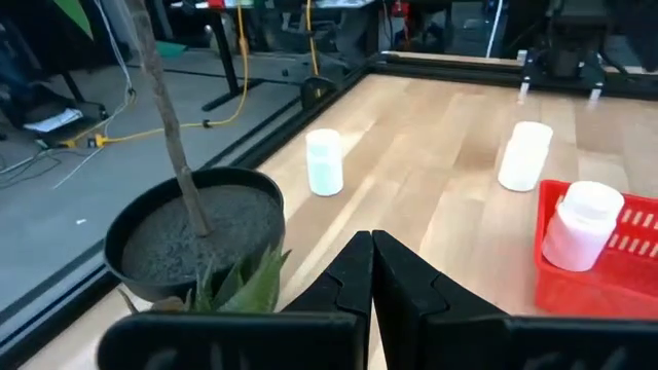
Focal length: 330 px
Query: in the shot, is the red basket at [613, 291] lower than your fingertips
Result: yes
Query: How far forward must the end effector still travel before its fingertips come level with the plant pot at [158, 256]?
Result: approximately 3.5 in
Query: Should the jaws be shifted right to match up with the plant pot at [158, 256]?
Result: no
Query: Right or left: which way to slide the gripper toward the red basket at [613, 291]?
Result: right
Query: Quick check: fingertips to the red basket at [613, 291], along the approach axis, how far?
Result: approximately 3.0 in
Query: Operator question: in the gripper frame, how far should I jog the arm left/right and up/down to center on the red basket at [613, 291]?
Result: right: 6.5 in and down: 3.0 in
